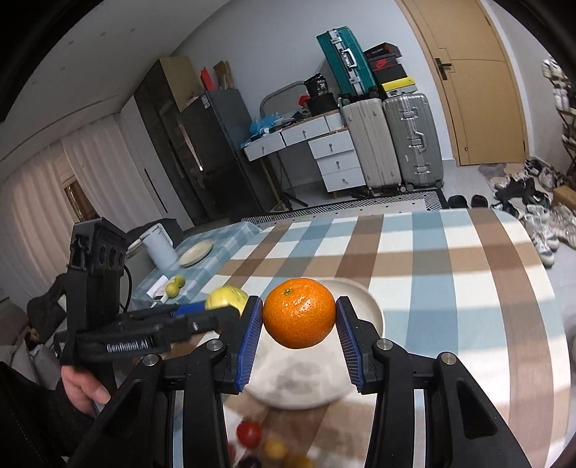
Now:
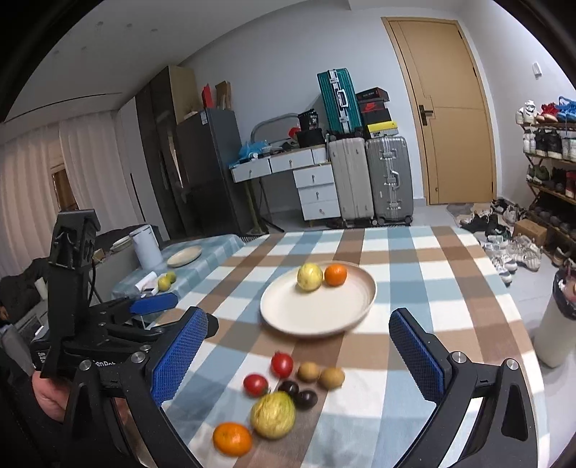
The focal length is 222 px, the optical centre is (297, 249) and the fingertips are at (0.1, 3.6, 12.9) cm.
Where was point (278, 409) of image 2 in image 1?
out of view
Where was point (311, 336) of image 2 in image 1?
[284, 407]
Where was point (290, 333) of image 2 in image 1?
[263, 400]
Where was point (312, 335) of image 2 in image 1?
[285, 407]
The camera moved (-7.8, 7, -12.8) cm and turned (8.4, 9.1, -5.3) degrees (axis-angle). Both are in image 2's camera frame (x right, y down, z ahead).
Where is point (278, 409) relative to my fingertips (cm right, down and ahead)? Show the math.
Match in image 1: out of view, so can't triangulate
Estimated depth ≈ 17.4 cm
Right of the camera ≈ -1.8 cm
Down from the camera ≈ 15.6 cm
From the fingertips = (right, down, depth) - fingertips = (-1.8, 15.6, 17.4) - (0.1, 3.6, 12.9) = (-1.9, 12.0, 4.5) cm
Between the fingers? no
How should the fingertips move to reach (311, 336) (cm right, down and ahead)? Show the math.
Match in image 1: (284, 407)
Lens distortion: too large to triangulate
Estimated depth ≈ 29.4 cm
Right of the camera ≈ 1.9 cm
Down from the camera ≈ 12.3 cm
From the fingertips = (right, down, depth) - fingertips = (1.9, 12.3, 29.4) - (0.1, 3.6, 12.9) = (1.8, 8.7, 16.5) cm
Between the fingers? no
